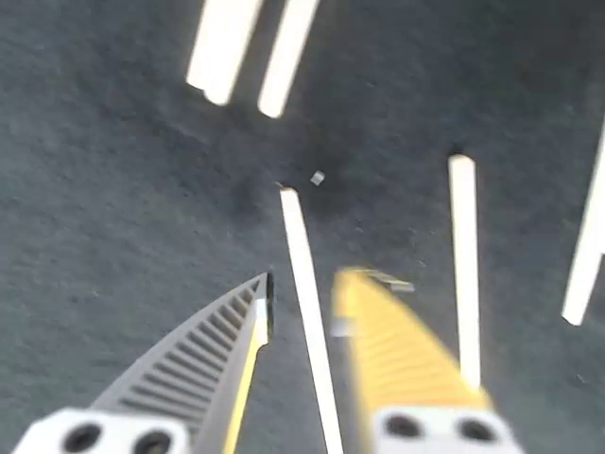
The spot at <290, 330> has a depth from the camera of 16.2 cm.
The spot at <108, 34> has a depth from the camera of 11.5 cm.
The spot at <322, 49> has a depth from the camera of 12.0 cm.
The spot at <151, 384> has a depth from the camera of 8.4 cm.
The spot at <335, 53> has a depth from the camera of 12.0 cm.
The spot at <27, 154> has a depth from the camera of 12.8 cm.
